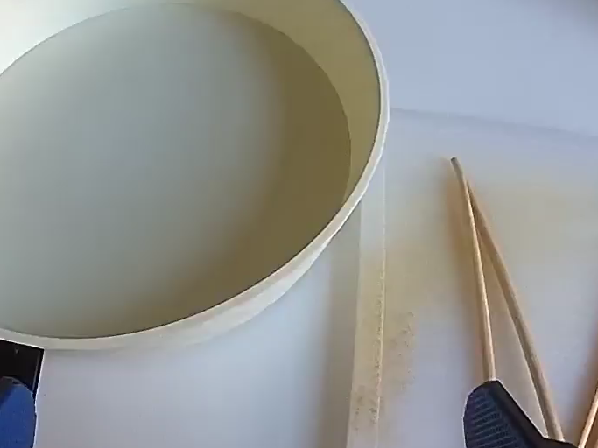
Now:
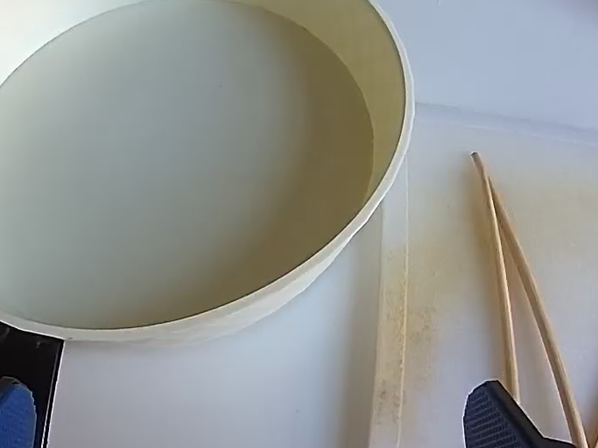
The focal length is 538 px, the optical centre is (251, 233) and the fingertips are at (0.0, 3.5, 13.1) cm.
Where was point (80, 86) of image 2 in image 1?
[59, 94]
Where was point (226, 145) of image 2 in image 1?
[202, 152]
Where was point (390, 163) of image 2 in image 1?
[366, 167]
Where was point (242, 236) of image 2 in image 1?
[218, 243]
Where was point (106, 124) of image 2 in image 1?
[84, 133]
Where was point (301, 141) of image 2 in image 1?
[277, 147]
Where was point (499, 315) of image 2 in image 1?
[477, 320]
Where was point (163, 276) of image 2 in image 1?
[139, 284]
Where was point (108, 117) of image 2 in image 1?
[85, 126]
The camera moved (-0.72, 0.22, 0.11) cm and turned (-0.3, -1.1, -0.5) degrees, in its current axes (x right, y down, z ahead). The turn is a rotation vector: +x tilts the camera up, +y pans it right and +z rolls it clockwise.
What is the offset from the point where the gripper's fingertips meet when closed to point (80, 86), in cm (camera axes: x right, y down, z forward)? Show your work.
In image 1: (59, 94)
Lens distortion: too large to triangulate
Estimated depth ≈ 33.5 cm
Right of the camera ≈ -11.3 cm
Down from the camera ≈ -9.8 cm
Offset = (right, down, depth) − fingertips = (-11.3, -9.8, 33.5) − (0.0, 3.5, 13.1) = (-11.3, -13.3, 20.4) cm
Would the fingertips close on that exact spot? no
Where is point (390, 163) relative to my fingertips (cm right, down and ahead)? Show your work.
In image 1: (366, 167)
Lens distortion: too large to triangulate
Estimated depth ≈ 23.4 cm
Right of the camera ≈ 6.3 cm
Down from the camera ≈ -3.2 cm
Offset = (right, down, depth) − fingertips = (6.3, -3.2, 23.4) − (0.0, 3.5, 13.1) = (6.3, -6.7, 10.3) cm
Would the fingertips close on that exact spot? no
